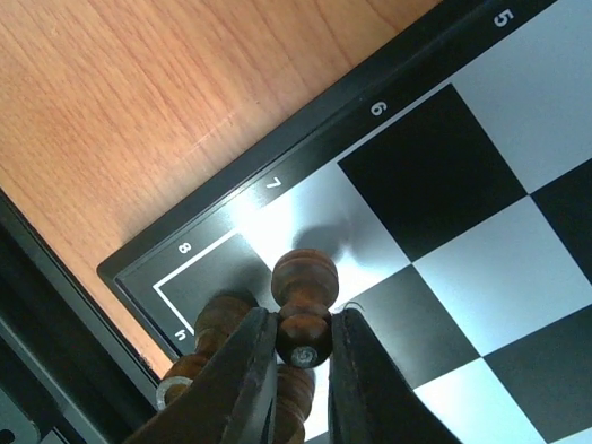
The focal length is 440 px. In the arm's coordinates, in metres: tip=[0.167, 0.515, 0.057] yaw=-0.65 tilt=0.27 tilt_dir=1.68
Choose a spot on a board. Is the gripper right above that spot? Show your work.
Board: at (475, 176)
Going straight down, the gripper lands at: (308, 332)
Offset right in the picture ~ 0.036 m
Offset up in the picture ~ 0.031 m
Picture right, in the arm's axes = (cos(yaw), sin(yaw)) = (cos(-0.65), sin(-0.65)) = (0.796, -0.605)
Picture up, in the arm's axes = (-sin(yaw), cos(yaw)) = (0.605, 0.796)
Move = offset right * picture right + offset up * picture up = 0.036 * (0.796, -0.605) + 0.031 * (0.605, 0.796) = (0.047, 0.003) m
New position = tip + move = (0.167, 0.515) + (0.047, 0.003) = (0.214, 0.518) m
Distance to move = sqrt(0.047**2 + 0.003**2) = 0.047 m
Lined up (within 0.02 m)? 0.047 >= 0.02, so no
